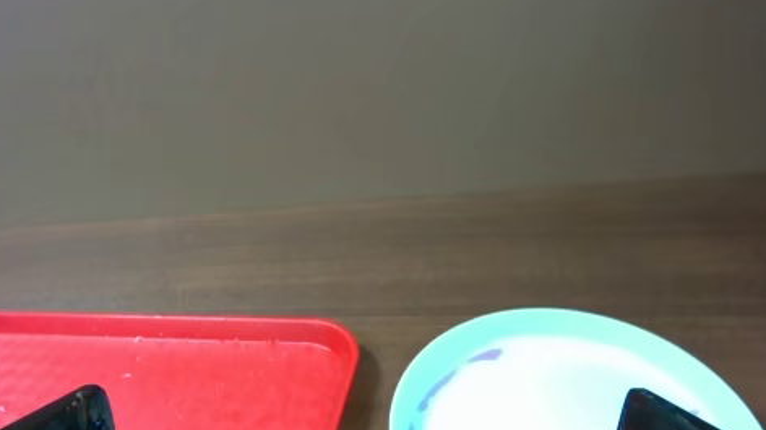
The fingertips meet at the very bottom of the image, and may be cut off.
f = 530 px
Q: How far is the plate at column 516, row 383 laterally from where the fingertips are in cm? No need to be exact. Spell it out.
A: right nine centimetres
